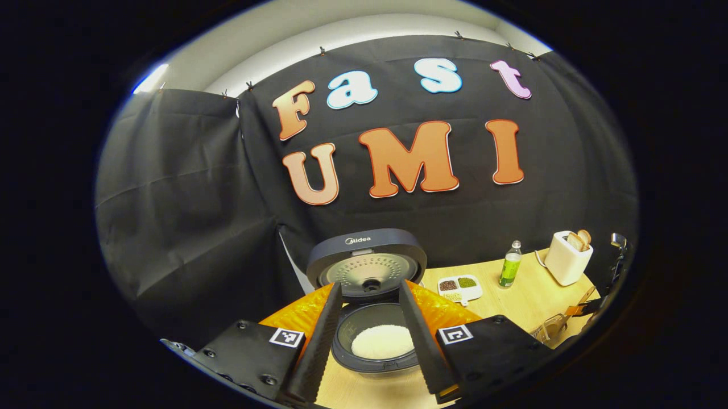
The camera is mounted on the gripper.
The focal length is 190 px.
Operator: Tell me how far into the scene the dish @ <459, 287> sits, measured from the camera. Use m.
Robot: 0.530 m
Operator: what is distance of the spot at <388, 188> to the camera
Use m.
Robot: 0.728 m
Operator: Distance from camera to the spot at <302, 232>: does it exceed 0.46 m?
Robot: Yes
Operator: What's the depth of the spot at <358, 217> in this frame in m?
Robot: 0.826 m
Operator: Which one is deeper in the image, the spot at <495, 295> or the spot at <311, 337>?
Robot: The spot at <495, 295>
